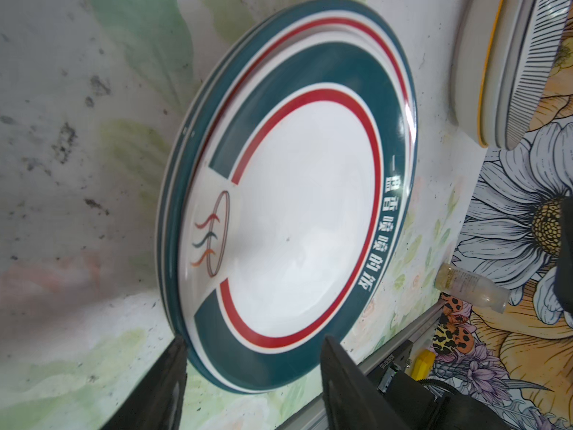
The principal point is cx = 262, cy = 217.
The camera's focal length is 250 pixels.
how far is the small bottle from the camera along each axis (x right, y up, z backward)? give three numbers in inches. (14.3, -4.7, -17.0)
